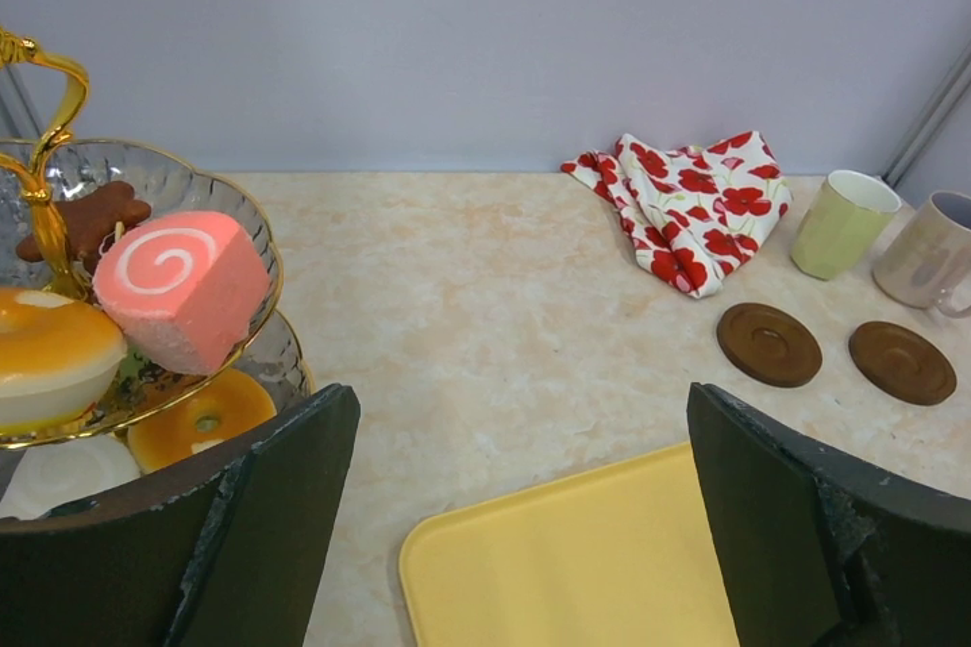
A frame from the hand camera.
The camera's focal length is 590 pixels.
If the pale-yellow mug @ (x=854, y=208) were turned to face the pink swirl roll, would it be facing to the left or right in the photo?
left
Would `dist(the pale-yellow mug) < dist(the pink swirl roll)` evaluate to true, with dist measured from the camera?
no
Is it true that the pink swirl roll is closer to the camera than the pale-yellow mug?
yes
Say someone nudges the pink swirl roll straight away from the middle of the picture. Would it slide left or right?
left
Want the pale-yellow mug closer to the image centre? Push it from which side, left or right?
right
